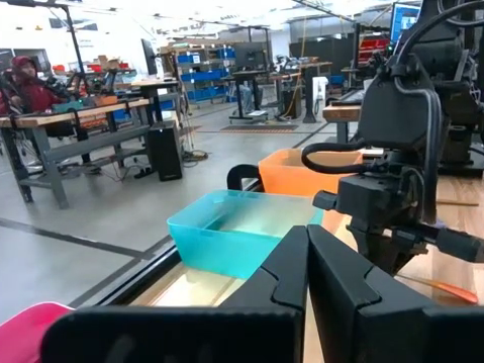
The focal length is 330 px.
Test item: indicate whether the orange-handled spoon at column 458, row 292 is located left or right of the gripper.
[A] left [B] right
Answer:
B
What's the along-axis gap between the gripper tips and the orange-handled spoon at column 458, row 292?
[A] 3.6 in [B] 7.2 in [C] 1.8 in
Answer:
B
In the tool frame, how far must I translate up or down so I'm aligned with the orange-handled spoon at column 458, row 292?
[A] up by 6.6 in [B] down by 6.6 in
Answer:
B
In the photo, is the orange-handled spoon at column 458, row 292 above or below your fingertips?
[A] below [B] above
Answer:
A
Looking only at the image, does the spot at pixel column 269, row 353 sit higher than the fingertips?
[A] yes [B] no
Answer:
B
